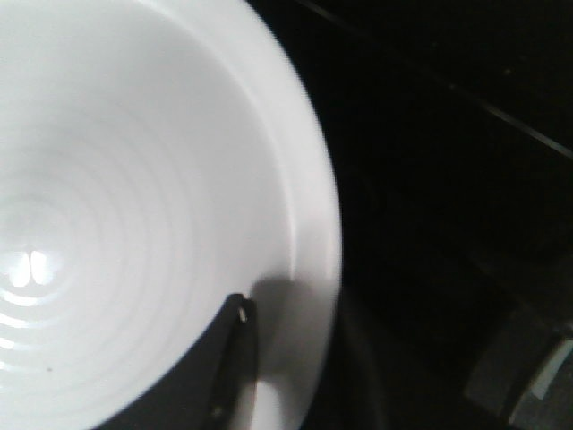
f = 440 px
Q: Find the depth of pixel (87, 216). (Unit: inches) Digits only.
A: 5.2
Q: Is pixel (47, 159) nearer the camera than pixel (283, 321), or is it the reverse?
A: pixel (283, 321)
Q: How far does pixel (115, 331) lie from the point of view of this shot in inches? Digits only.
A: 5.1
Q: For the log: distance between pixel (115, 331) and pixel (354, 247) in inches? Digits only.
A: 3.0
Q: Pixel (240, 100) — depth in inches? Digits only.
A: 4.4
Q: From the camera's point of view, is pixel (124, 306) more than 8 inches away?
A: no
Q: Pixel (354, 247) is how far from the camera in inches? Digits only.
A: 5.4
Q: need distance pixel (87, 216) to pixel (47, 159)
(Unit: inches) Digits only.
A: 0.8
